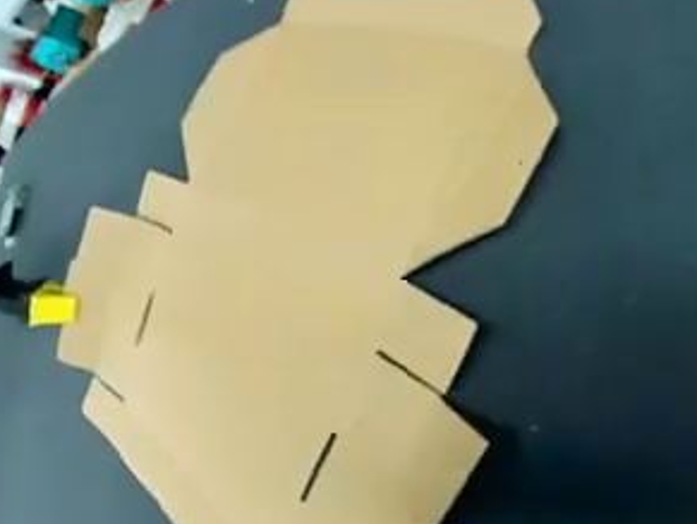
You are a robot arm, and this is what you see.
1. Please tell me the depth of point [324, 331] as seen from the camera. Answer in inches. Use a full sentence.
The range from the camera to point [324, 331] is 10.5 inches.
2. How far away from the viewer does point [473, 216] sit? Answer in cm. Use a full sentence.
The distance between the lens and point [473, 216] is 23.7 centimetres.
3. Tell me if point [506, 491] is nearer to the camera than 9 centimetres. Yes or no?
no
